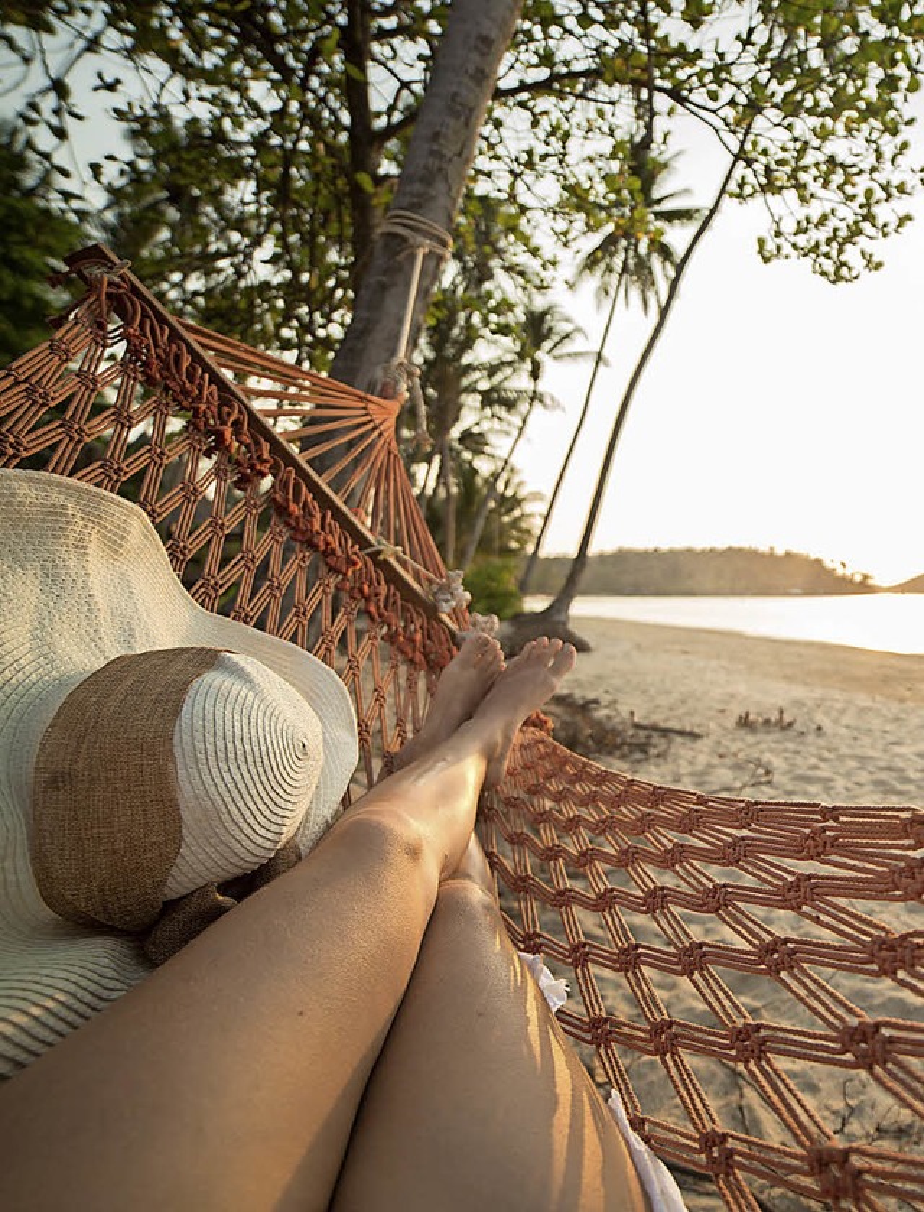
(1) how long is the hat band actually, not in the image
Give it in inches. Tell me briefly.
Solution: Looks like 7.1 inches.
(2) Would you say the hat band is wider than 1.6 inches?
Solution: Yes.
